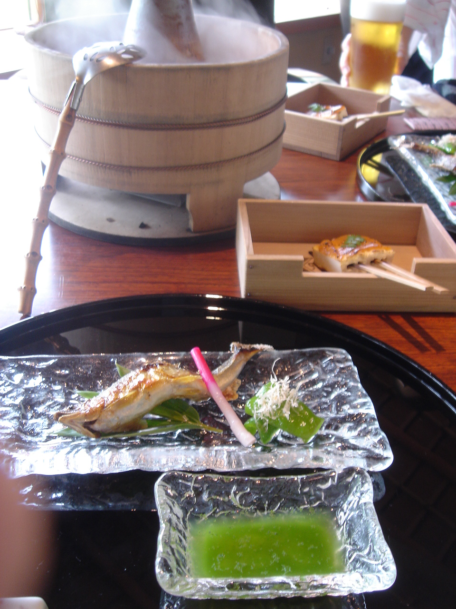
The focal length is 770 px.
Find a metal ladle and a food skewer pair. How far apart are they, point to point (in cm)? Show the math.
Metal ladle: at (58, 154), depth ≈ 64.4 cm
Food skewer pair: at (366, 260), depth ≈ 68.8 cm
Gap in the image plane ≈ 27.9 cm
Depth gap = 68.8 − 64.4 = 4.4 cm
Distance = √(gap in the image plane² + depth gap²) = √(27.9² + 4.4²) = 28.2 cm
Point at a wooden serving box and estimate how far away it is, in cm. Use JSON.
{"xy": [333, 130], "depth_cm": 92.2}
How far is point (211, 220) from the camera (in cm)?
76.1
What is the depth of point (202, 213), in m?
0.751
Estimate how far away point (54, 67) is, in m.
0.680
